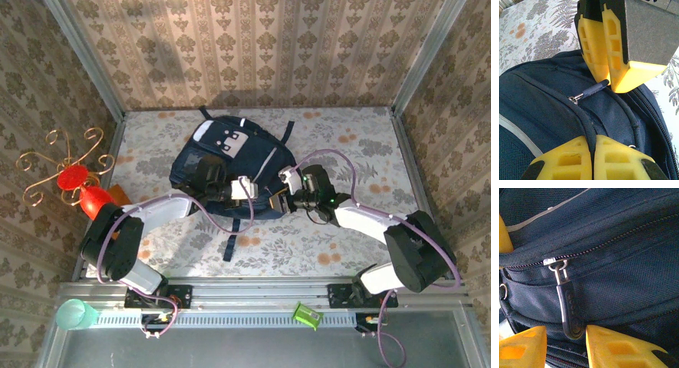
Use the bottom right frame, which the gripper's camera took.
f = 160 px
[request] how should u move the fingers to reach the slider seen at column 551, row 261 (side, height, depth)
A) 0.008m left, 0.041m up, 0.007m forward
B) 0.008m left, 0.041m down, 0.007m forward
[reply] A
